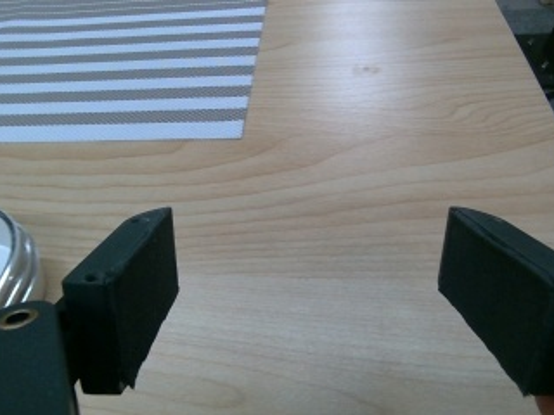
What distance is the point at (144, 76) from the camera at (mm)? 255 millimetres.
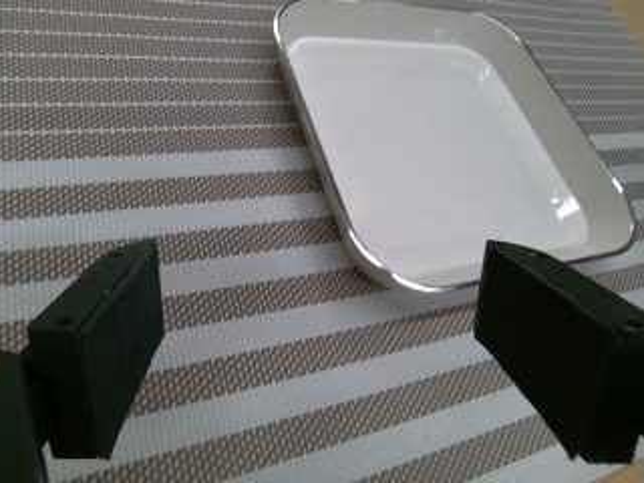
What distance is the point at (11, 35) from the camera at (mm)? 157 millimetres.
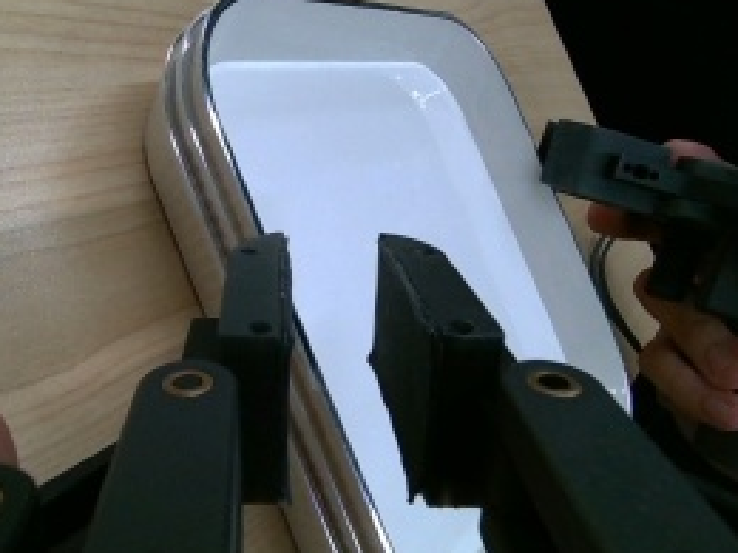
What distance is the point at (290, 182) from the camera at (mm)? 164 millimetres.
